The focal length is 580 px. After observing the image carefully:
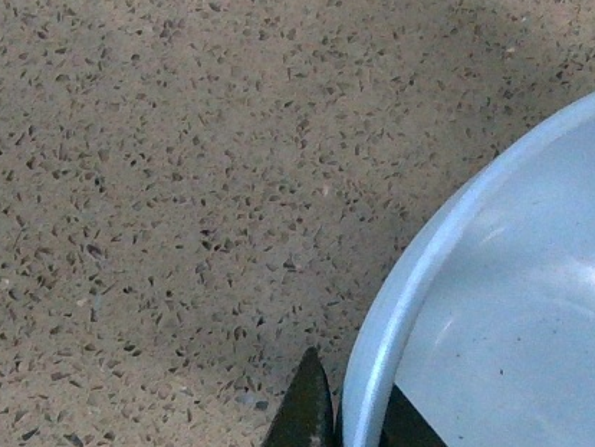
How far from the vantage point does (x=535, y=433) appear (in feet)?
0.436

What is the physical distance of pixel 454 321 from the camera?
0.130 m

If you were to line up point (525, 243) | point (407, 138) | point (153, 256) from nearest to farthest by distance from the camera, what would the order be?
point (525, 243) < point (153, 256) < point (407, 138)

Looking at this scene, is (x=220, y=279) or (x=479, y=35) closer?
(x=220, y=279)

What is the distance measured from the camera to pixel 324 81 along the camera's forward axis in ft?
0.536

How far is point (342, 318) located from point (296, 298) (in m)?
0.014

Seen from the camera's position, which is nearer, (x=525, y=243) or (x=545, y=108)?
(x=525, y=243)

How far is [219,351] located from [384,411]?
8.0cm

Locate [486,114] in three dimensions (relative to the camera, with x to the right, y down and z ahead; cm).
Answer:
(5.6, -3.2, 17.4)

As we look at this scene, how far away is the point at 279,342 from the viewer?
15.1cm

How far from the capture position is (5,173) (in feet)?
0.461

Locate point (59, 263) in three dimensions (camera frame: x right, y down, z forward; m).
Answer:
(-0.059, 0.010, 0.140)

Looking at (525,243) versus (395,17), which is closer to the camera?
(525,243)

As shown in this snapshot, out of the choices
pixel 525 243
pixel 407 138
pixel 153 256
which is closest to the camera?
pixel 525 243

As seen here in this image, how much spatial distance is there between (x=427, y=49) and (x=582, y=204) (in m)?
0.073

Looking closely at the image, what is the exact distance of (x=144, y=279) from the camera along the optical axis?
0.475 feet

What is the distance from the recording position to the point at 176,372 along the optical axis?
14.4 centimetres

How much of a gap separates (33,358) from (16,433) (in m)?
0.018

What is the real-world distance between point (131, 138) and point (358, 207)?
2.51 inches

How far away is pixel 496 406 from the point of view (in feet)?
0.432

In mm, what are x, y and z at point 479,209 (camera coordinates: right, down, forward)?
(24, -2, 77)

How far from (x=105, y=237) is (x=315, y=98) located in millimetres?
68

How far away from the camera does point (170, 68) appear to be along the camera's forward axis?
15.4 centimetres
